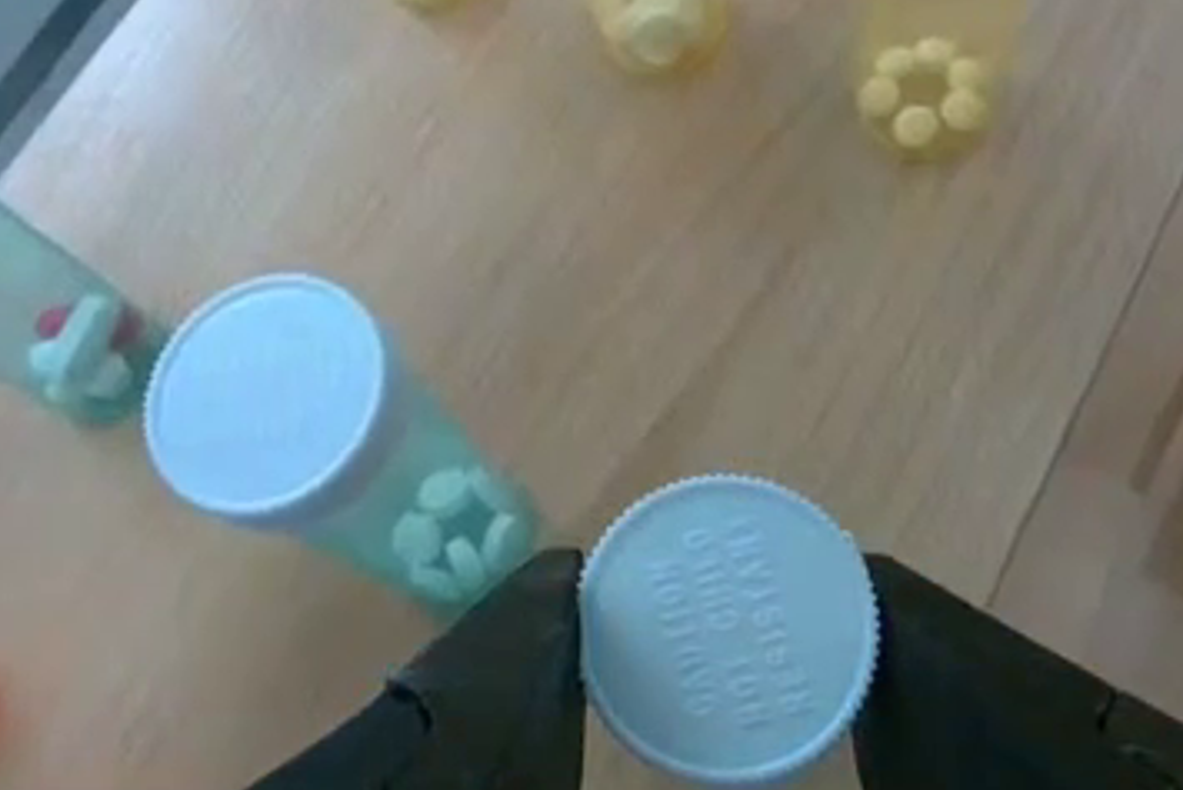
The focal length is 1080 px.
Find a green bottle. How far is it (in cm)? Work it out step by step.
Position in the image: (724, 631)
Opposite edges: (729, 475), (729, 785)
Size in the image = 785 - 475 = 310 px
True size ~ 2.5 cm
Distance from the camera = focal length * true size / size in the image = 1080 * 2.5 / 310 = 8.7 cm
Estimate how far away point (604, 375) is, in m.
0.166
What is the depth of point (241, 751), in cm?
15.5
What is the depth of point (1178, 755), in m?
0.067
